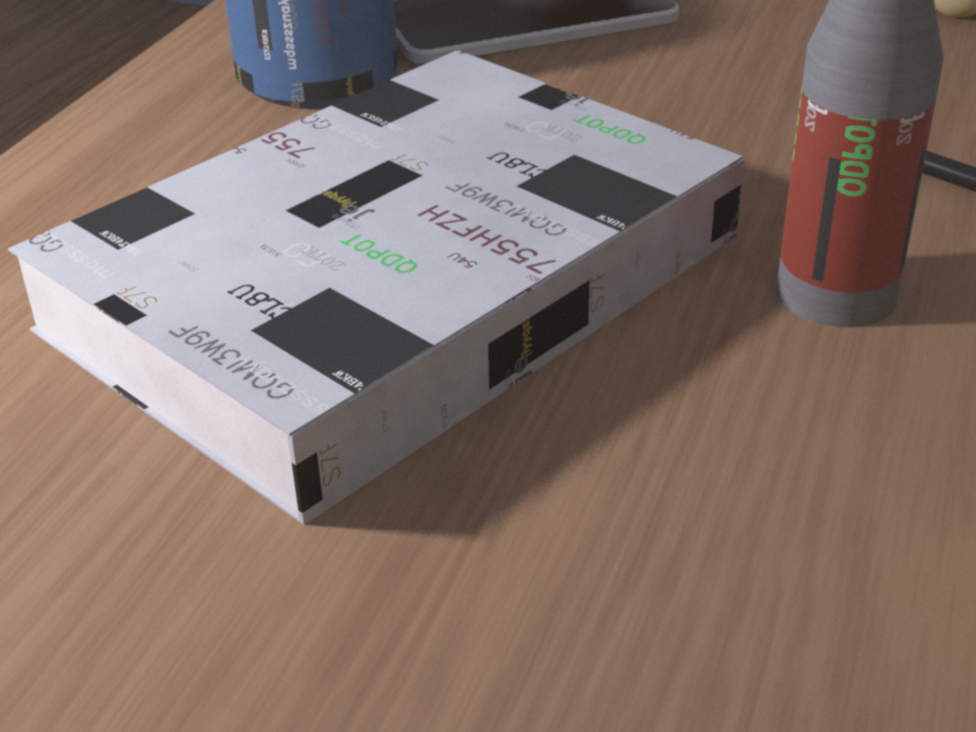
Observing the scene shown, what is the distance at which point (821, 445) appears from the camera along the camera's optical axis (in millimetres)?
434

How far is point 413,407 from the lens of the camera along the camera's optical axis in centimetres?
42.6

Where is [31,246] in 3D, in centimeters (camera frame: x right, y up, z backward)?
(-16.0, 4.2, -47.5)

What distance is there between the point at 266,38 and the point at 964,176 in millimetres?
311

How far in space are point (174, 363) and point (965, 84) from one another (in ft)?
1.362

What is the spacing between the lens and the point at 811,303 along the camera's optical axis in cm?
48.6

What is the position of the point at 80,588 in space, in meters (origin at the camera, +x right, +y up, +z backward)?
(-0.117, -0.064, -0.390)

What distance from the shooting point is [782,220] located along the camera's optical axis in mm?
548

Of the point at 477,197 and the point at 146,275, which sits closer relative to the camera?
the point at 146,275

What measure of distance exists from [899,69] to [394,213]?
179mm

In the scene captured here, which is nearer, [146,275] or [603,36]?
[146,275]

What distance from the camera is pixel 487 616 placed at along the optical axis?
0.378m

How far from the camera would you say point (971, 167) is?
22.04 inches

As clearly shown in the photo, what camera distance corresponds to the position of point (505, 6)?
2.345ft

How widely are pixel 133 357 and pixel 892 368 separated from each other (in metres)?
0.256

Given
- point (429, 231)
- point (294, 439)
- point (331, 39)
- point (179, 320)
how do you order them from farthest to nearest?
1. point (331, 39)
2. point (429, 231)
3. point (179, 320)
4. point (294, 439)

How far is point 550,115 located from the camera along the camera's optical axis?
1.802 ft
